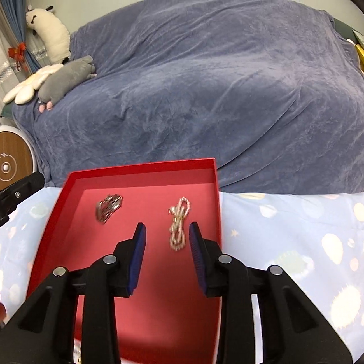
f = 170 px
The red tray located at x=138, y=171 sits 24.3 centimeters from the camera.
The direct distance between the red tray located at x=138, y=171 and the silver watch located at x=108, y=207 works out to 7.3 centimeters.
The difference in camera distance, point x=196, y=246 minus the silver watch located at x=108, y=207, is -14.2 centimeters.
